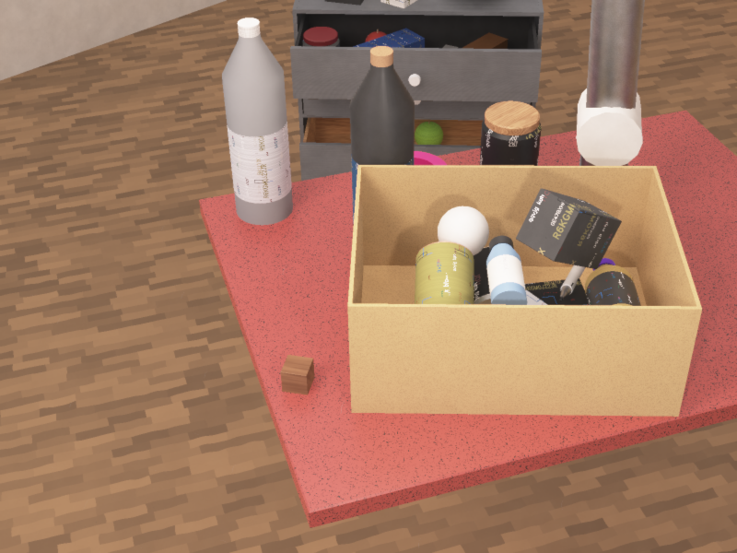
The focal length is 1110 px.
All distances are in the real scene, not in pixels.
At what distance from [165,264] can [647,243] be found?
1.803 metres

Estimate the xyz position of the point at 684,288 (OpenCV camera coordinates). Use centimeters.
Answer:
(37.3, 1.4, 131.4)

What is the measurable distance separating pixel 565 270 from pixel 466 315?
0.361 meters

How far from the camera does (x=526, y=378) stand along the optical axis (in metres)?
1.325

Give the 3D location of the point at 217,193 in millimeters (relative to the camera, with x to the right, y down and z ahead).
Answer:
(-452, -250, 3333)

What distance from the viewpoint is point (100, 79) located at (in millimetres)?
3913

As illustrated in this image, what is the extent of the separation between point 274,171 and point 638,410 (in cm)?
63.4

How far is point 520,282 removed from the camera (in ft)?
4.322

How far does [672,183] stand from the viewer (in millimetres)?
1760

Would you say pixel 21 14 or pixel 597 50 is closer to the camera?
pixel 597 50

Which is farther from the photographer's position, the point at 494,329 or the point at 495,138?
the point at 495,138

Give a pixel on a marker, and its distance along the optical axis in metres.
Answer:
[571, 281], 1.423 metres

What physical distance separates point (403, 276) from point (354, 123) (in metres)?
0.232

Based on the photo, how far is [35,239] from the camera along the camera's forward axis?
3.161 meters

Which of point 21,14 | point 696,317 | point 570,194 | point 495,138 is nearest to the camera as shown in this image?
point 696,317

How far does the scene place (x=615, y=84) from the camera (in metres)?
1.485

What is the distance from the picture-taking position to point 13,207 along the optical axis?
328.8cm

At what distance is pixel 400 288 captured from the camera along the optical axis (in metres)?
1.557
